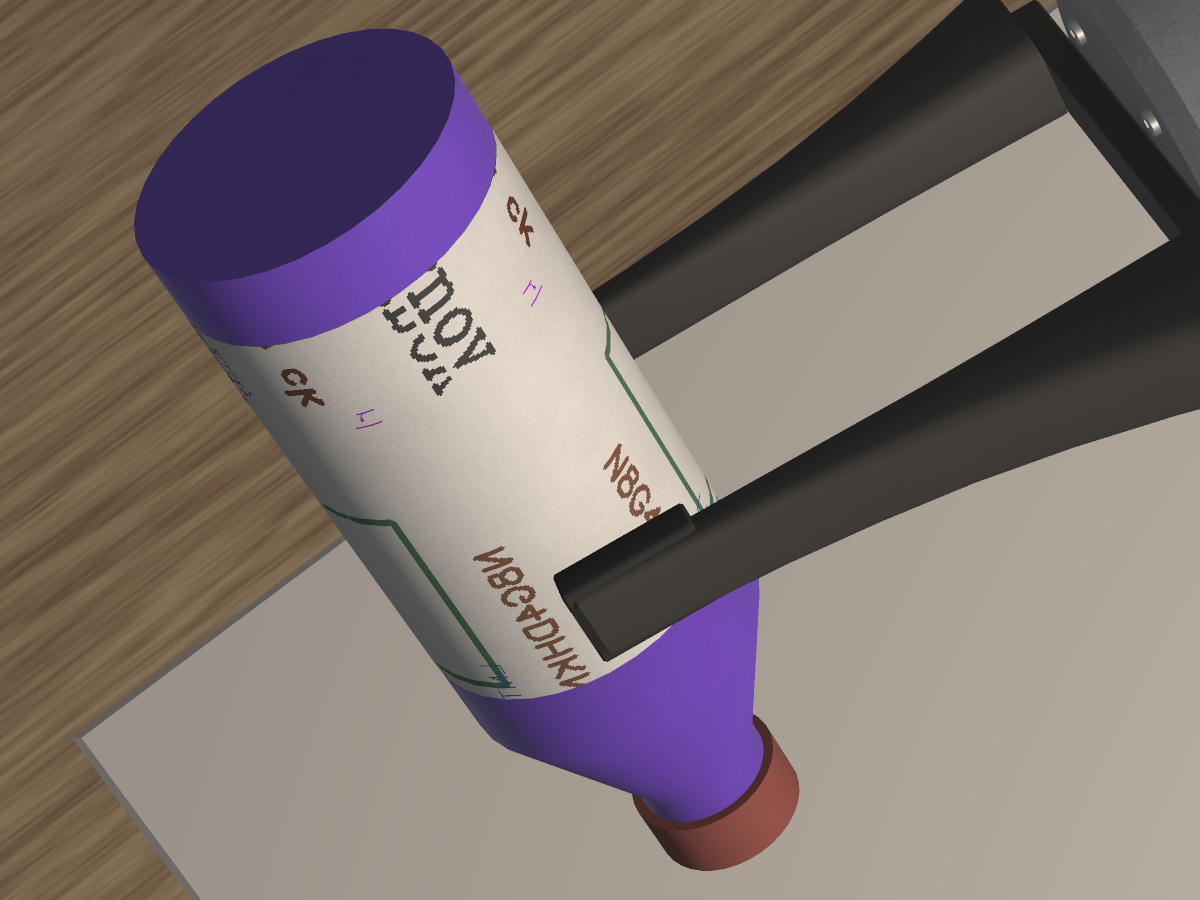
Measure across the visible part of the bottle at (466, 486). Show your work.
Physical size ≈ 5.9 cm
Edges: (357, 555), (643, 376)
Size in the image = √((643 − 357)² + (555 − 376)²) = 337 px
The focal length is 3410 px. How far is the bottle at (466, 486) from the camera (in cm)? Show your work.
Distance from the camera = focal length × physical size ÷ size in the image = 3410 × 5.9 ÷ 337 = 59.7 cm
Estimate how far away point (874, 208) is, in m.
0.64
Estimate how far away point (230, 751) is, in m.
0.87
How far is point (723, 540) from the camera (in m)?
0.58
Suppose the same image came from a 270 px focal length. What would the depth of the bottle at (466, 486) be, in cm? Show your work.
Distance from the camera = focal length × physical size ÷ size in the image = 270 × 5.9 ÷ 337 = 4.7 cm
